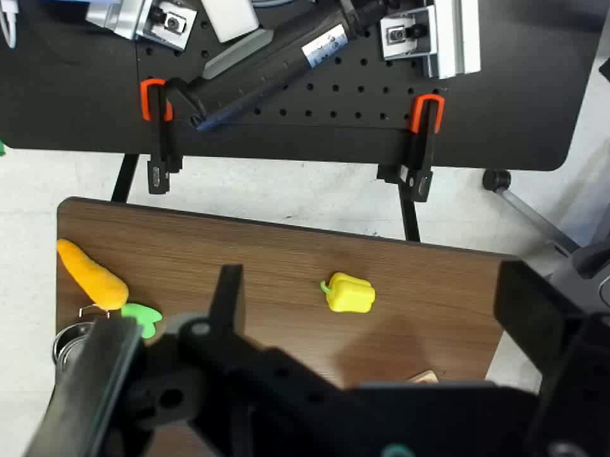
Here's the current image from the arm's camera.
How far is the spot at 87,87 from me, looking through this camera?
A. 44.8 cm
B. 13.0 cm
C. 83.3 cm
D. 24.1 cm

A

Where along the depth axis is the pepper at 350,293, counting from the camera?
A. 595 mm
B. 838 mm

A

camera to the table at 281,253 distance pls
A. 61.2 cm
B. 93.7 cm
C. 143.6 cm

A

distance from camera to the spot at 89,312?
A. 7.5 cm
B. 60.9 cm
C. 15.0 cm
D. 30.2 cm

B

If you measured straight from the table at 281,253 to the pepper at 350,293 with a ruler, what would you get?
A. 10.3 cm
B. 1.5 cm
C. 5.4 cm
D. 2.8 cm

A

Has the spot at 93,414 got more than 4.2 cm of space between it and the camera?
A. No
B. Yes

B

